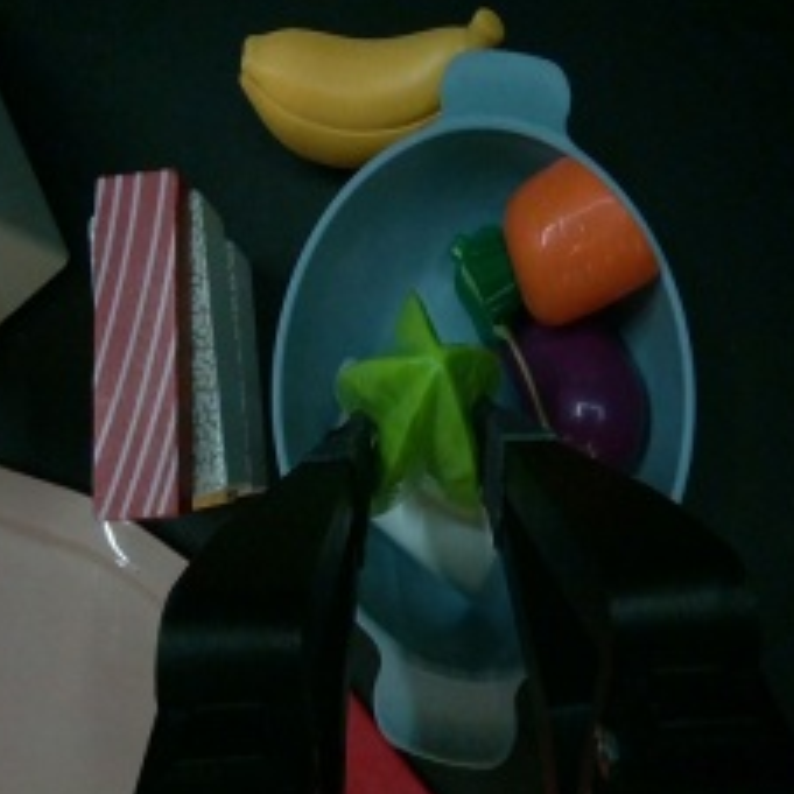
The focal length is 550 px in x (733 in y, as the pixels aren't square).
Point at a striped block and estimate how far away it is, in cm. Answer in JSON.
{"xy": [141, 222], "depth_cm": 17.2}
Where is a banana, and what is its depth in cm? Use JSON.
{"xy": [327, 99], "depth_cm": 21.0}
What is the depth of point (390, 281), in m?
0.209
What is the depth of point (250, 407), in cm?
20.5
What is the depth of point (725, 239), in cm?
21.4
